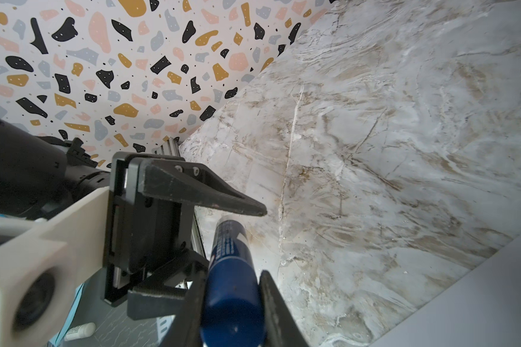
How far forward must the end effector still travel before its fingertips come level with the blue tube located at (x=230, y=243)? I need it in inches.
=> 0.8 in forward.
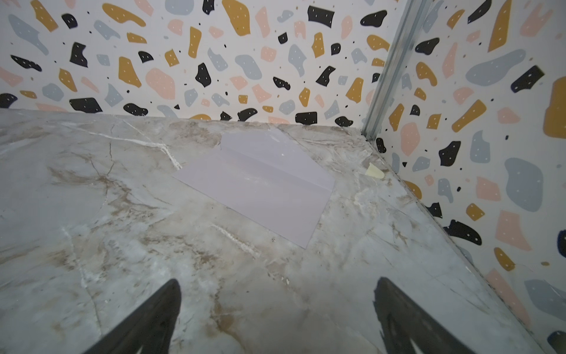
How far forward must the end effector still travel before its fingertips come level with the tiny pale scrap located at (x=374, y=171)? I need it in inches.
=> 10.0 in forward.
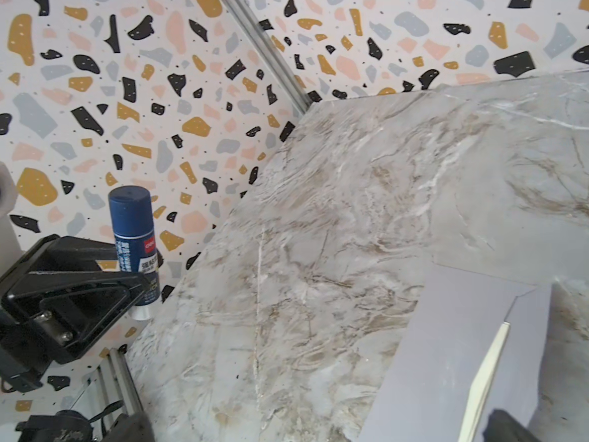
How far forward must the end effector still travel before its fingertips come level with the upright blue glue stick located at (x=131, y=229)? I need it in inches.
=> 5.8 in forward.
